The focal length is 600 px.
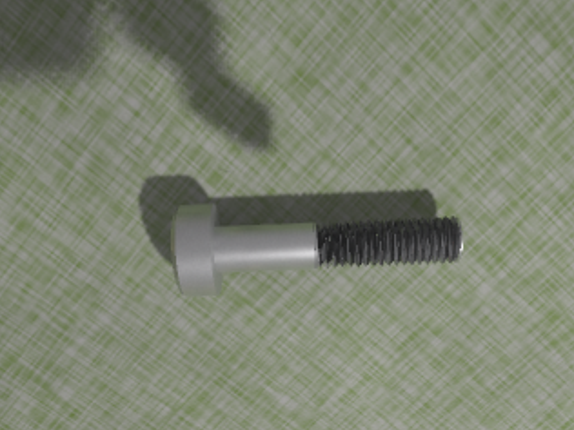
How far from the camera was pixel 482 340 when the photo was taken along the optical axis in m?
0.223

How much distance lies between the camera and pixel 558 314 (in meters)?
0.221

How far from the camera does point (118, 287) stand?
218 millimetres

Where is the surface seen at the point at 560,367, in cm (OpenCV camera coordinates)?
(10.8, 6.1, 22.6)

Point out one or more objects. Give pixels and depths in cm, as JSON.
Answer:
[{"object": "bolt", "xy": [298, 245], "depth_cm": 19.1}]

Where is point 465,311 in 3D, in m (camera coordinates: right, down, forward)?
(0.068, 0.037, 0.220)

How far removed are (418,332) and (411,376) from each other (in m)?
0.019

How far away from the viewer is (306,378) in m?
0.227

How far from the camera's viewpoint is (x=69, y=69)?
0.201 meters

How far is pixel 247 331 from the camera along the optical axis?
22.2 centimetres

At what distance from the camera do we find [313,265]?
0.194 m

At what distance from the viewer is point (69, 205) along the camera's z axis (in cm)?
21.1
